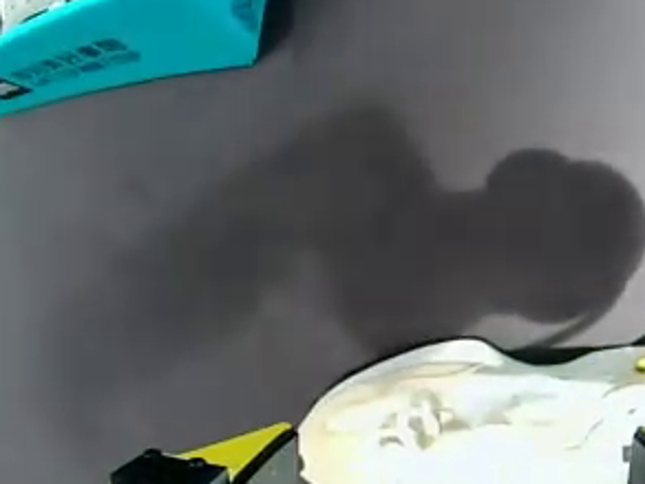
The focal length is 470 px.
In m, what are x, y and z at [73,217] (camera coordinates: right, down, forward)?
(-0.245, -0.024, 0.407)

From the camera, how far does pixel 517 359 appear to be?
30.0 centimetres

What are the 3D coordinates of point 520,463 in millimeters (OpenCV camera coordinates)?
(100, 121, 216)

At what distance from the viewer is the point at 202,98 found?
0.37 meters

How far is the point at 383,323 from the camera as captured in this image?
326 mm

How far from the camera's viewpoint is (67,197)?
1.345 feet

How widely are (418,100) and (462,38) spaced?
5.9 centimetres

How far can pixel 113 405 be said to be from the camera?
398mm

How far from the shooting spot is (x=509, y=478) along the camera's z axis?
217mm

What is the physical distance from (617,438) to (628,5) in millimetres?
319

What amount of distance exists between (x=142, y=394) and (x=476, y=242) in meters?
0.31

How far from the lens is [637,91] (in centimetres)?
27.4

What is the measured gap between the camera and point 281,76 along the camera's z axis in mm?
347

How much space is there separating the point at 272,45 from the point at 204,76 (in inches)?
2.49

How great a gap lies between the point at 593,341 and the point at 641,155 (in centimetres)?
14.3

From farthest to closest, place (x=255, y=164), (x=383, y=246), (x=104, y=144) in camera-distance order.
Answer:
(x=104, y=144) > (x=255, y=164) > (x=383, y=246)

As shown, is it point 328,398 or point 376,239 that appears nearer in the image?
point 328,398

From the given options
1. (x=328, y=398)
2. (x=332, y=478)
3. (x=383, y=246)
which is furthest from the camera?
(x=383, y=246)

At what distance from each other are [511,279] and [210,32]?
10.74 inches

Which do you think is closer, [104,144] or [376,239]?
[376,239]

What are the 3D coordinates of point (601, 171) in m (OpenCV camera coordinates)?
(0.193, -0.052, 0.283)

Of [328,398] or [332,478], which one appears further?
[328,398]

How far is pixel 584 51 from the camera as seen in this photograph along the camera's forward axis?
0.935ft
